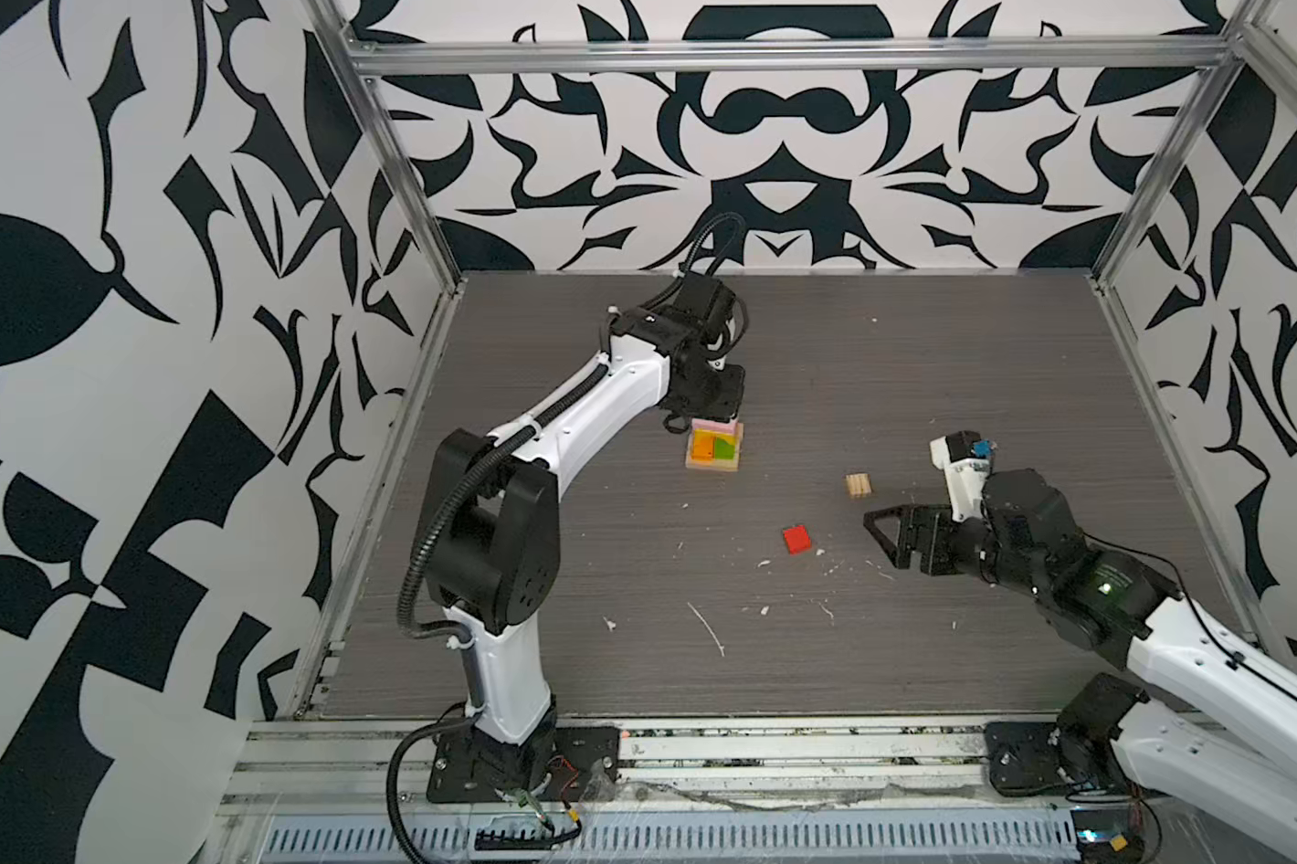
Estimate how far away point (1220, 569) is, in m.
0.921
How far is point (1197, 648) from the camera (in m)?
0.519
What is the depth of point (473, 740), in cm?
65.6
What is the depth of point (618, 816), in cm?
72.4
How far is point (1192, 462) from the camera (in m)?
1.049
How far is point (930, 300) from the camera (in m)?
1.247
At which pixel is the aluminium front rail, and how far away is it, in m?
(723, 790), 0.745 m
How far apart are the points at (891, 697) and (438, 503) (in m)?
0.575
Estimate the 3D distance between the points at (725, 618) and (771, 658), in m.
0.073
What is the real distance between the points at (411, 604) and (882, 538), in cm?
47.2
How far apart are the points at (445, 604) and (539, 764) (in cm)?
24.5
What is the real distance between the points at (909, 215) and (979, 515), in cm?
61.3
